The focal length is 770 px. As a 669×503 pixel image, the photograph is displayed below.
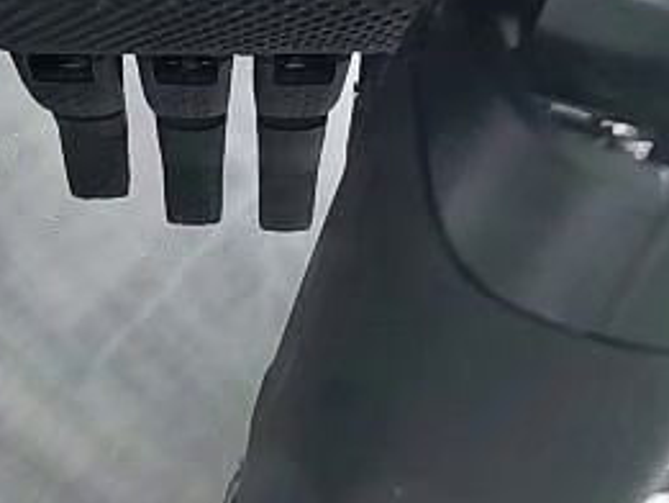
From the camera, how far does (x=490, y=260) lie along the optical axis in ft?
0.206

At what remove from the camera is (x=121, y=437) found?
84.5 centimetres

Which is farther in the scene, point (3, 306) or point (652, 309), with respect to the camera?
point (3, 306)

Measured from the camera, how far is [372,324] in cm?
7.0

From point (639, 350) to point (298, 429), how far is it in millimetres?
33

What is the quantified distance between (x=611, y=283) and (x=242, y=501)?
4.9 centimetres

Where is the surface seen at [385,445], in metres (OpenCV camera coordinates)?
(0.004, 0.017, 0.072)

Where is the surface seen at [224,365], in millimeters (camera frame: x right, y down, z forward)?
(-133, 136, 927)

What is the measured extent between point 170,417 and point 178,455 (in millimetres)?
59

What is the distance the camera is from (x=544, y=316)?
0.209 feet

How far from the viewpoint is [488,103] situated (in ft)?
0.198

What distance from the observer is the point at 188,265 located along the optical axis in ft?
2.731

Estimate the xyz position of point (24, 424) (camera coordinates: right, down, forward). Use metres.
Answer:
(-0.305, 0.170, 0.748)

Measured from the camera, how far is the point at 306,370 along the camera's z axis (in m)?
0.077

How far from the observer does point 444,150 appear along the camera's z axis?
6.3cm

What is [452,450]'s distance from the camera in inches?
2.80

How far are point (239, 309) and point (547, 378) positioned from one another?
0.861 metres

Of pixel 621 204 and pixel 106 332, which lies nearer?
pixel 621 204

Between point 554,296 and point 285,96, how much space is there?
0.090 meters

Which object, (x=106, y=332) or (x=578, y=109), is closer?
(x=578, y=109)
